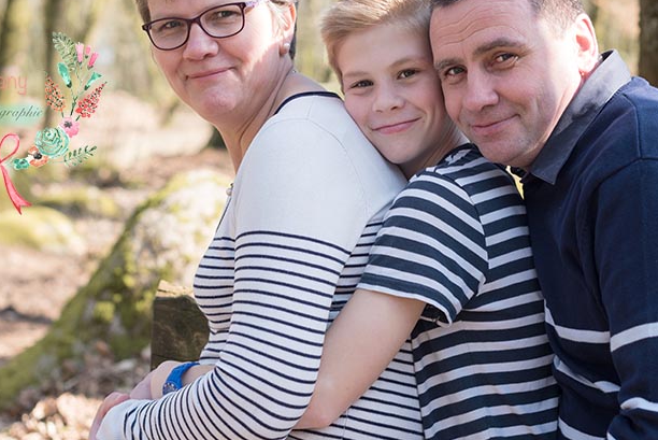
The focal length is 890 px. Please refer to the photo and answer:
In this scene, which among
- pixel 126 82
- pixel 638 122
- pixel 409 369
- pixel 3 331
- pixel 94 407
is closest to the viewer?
pixel 638 122

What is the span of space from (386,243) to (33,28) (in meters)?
27.7

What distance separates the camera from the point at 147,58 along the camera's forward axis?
28.5 meters

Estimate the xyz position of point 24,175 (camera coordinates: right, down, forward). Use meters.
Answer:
(-3.27, -0.47, 9.77)

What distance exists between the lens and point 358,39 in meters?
2.20

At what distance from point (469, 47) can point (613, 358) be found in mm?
743

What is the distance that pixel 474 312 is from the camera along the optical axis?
6.23ft

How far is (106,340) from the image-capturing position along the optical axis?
4.73 meters

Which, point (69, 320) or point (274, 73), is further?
point (69, 320)

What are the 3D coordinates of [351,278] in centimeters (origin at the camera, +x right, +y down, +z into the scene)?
(5, 13, 193)

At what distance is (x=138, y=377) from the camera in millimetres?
4545

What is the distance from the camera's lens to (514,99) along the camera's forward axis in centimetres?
191

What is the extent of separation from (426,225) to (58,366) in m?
3.44

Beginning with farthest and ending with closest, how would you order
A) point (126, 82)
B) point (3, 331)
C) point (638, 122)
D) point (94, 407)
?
point (126, 82) > point (3, 331) > point (94, 407) > point (638, 122)

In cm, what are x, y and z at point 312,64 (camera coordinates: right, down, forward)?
(-41, -393, 2257)

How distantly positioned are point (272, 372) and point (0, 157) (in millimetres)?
943

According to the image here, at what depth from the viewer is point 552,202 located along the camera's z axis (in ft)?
6.09

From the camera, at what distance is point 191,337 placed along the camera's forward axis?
9.46 feet

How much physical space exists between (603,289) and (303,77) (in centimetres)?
105

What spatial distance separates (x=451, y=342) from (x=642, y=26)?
2.38 m

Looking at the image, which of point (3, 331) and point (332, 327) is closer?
point (332, 327)

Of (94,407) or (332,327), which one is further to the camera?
(94,407)

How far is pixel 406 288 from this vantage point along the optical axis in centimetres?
179
